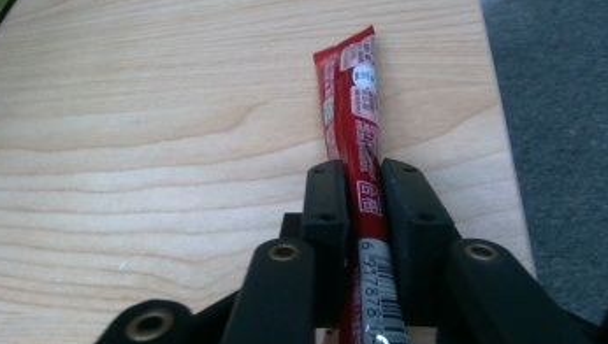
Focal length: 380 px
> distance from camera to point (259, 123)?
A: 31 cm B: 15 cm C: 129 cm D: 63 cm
B: 15 cm
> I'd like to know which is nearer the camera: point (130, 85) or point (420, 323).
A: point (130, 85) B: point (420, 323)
B: point (420, 323)
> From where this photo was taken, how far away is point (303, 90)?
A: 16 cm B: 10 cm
A: 16 cm
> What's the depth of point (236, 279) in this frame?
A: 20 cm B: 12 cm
B: 12 cm
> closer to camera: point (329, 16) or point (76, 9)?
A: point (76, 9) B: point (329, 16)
B: point (329, 16)
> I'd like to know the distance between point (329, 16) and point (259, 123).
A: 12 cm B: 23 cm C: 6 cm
C: 6 cm
